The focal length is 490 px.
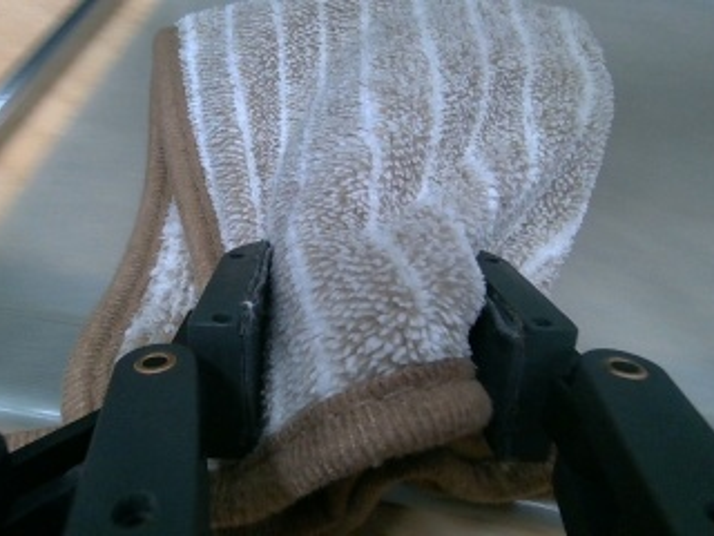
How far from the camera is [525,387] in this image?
0.076 m

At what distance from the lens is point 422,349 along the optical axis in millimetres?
75

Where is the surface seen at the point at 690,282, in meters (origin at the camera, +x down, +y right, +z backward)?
(0.004, 0.095, -0.145)

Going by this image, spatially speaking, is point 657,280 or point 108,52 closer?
point 657,280

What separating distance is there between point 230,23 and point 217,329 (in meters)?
0.107

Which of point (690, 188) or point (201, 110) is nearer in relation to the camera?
point (201, 110)

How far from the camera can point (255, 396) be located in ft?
0.254

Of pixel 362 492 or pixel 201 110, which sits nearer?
pixel 362 492

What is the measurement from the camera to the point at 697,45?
22.3 cm

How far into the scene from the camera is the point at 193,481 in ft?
0.156

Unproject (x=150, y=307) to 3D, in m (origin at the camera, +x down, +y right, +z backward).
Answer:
(0.009, -0.045, -0.102)

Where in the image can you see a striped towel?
(382, 202)

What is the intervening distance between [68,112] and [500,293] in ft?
0.528

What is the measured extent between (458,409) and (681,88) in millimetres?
197

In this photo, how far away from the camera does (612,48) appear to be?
0.217 m

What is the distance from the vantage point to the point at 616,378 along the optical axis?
0.069 meters

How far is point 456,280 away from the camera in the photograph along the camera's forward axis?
0.278 feet

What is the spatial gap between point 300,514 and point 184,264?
0.198 ft
